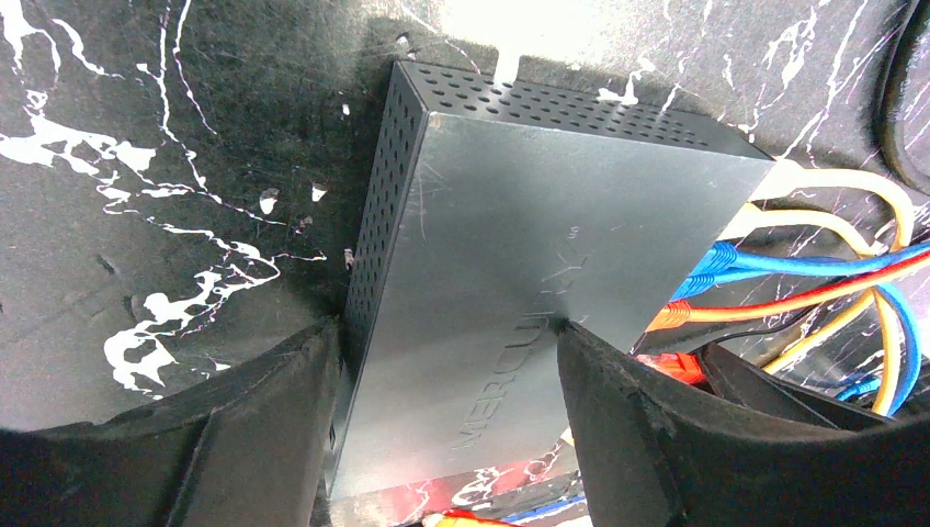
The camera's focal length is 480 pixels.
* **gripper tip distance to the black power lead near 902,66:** 0.16 metres
